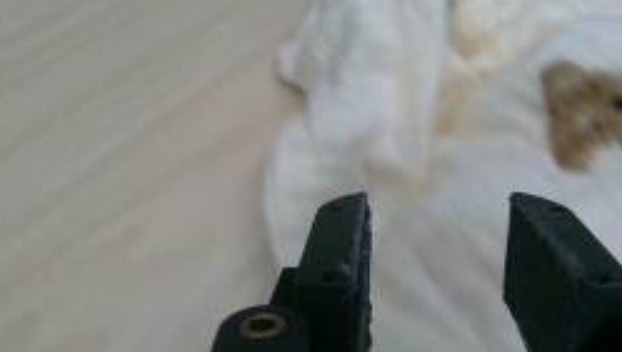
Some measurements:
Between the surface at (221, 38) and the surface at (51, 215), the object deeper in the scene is the surface at (221, 38).
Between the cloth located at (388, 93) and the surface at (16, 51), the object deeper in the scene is the surface at (16, 51).
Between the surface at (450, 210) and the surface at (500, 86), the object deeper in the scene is the surface at (500, 86).
